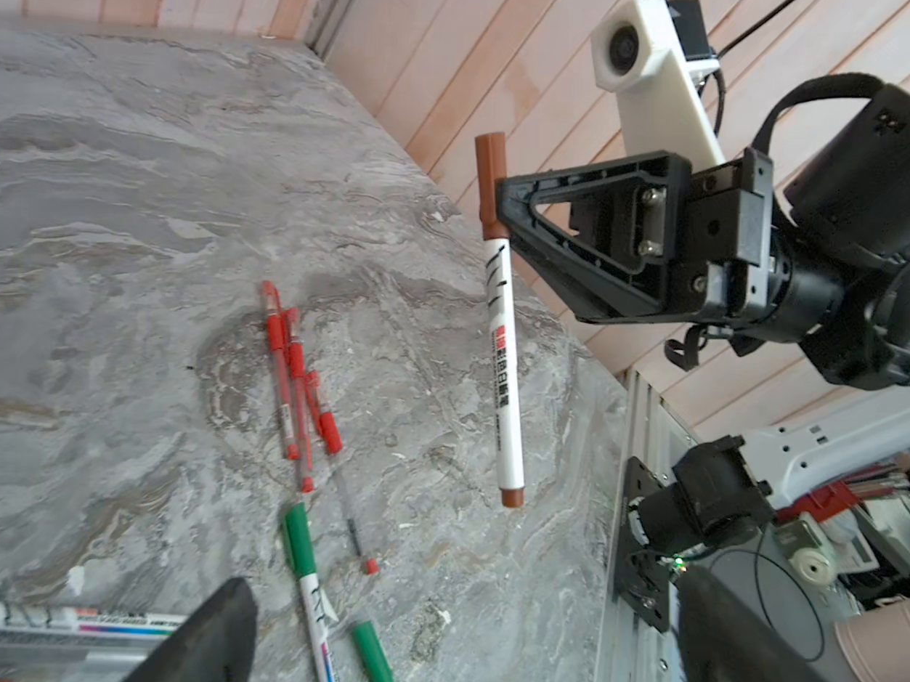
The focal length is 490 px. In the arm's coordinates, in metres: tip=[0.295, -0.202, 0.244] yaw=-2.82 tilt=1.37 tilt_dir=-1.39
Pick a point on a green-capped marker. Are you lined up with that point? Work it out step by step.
Green-capped marker: at (366, 639)
Going straight down, the gripper lands: below the image
Error right in the image ≈ 0.089 m
Error up in the image ≈ 0.071 m
Image right, in the arm's axes = (cos(yaw), sin(yaw)) = (cos(-2.82), sin(-2.82)) = (-0.949, -0.316)
Image up, in the arm's axes = (-sin(yaw), cos(yaw)) = (0.316, -0.949)
Move = error right · image right + error up · image up = 0.089 · (-0.949, -0.316) + 0.071 · (0.316, -0.949) = (-0.062, -0.096) m
Goal = tip + move = (0.295, -0.202) + (-0.062, -0.096) = (0.233, -0.298) m
Distance to move = √((-0.062)² + (-0.096)²) = 0.114 m
Lined up (within 0.02 m)? 0.114 ≥ 0.02, so no
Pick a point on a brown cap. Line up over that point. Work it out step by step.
Brown cap: at (492, 164)
Going straight down, the gripper lands: below the image
Error right in the image ≈ 0.001 m
Error up in the image ≈ 0.147 m
Image right, in the arm's axes = (cos(yaw), sin(yaw)) = (cos(-2.82), sin(-2.82)) = (-0.949, -0.316)
Image up, in the arm's axes = (-sin(yaw), cos(yaw)) = (0.316, -0.949)
Move = error right · image right + error up · image up = 0.001 · (-0.949, -0.316) + 0.147 · (0.316, -0.949) = (0.046, -0.140) m
Goal = tip + move = (0.295, -0.202) + (0.046, -0.140) = (0.341, -0.342) m
Distance to move = √(0.046² + (-0.140)²) = 0.147 m
Lined up to begin with (within 0.02 m)? 0.147 ≥ 0.02, so no
